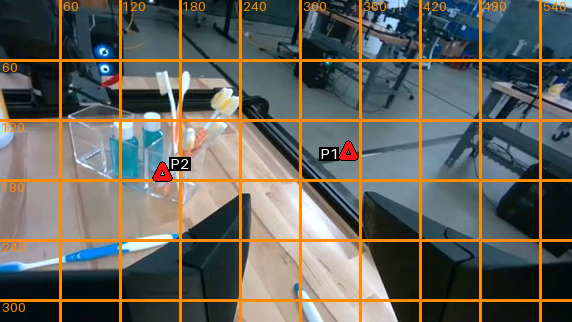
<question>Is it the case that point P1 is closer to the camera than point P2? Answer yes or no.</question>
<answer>no</answer>
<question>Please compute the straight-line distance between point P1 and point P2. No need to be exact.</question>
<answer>2.2 metres</answer>
